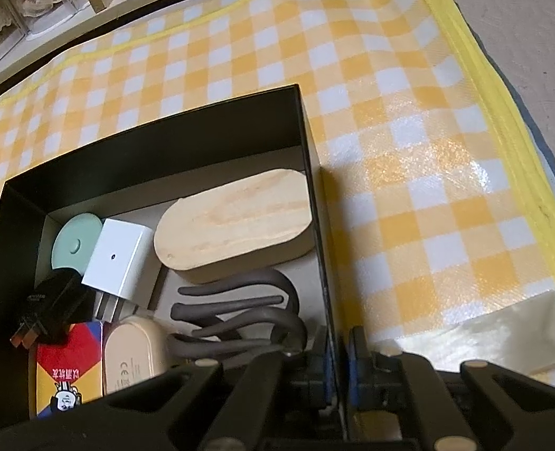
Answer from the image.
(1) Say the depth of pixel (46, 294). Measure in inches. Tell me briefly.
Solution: The estimated depth of pixel (46, 294) from the camera is 8 inches.
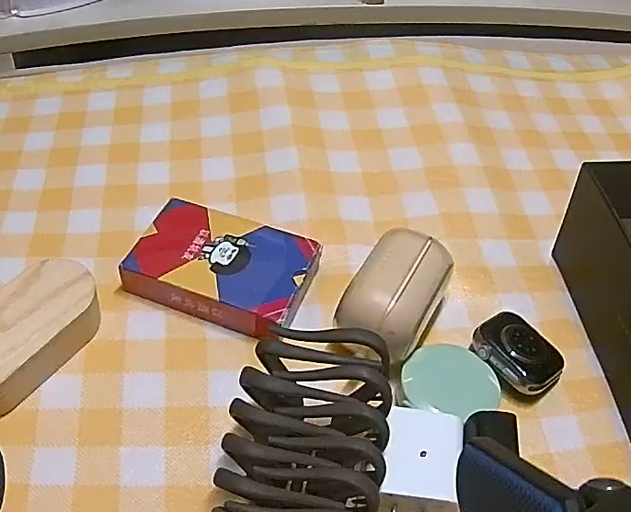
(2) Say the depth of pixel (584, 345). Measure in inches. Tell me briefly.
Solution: The estimated depth of pixel (584, 345) from the camera is 13 inches.
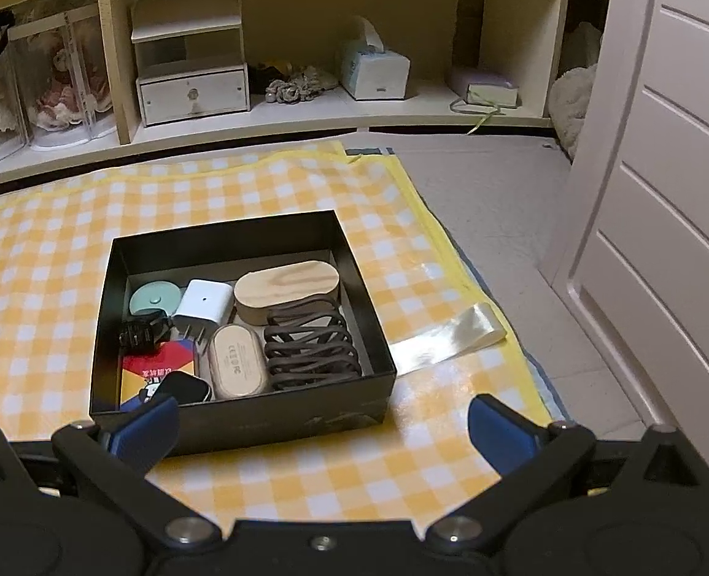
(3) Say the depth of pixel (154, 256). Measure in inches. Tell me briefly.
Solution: The estimated depth of pixel (154, 256) from the camera is 15 inches.
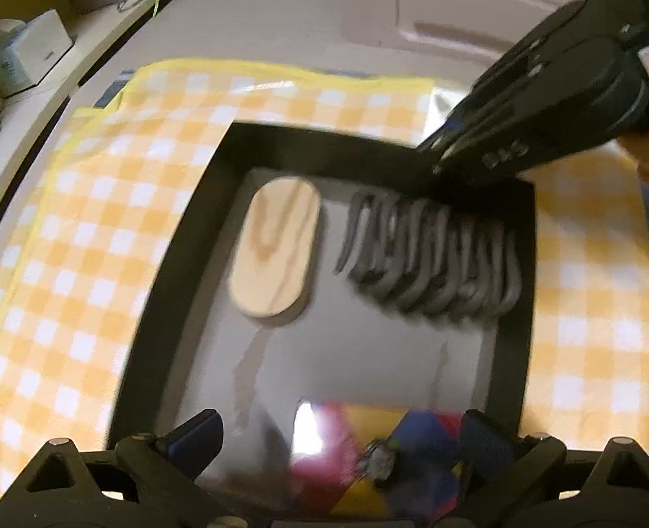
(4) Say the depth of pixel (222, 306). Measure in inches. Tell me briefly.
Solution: The estimated depth of pixel (222, 306) from the camera is 9 inches.
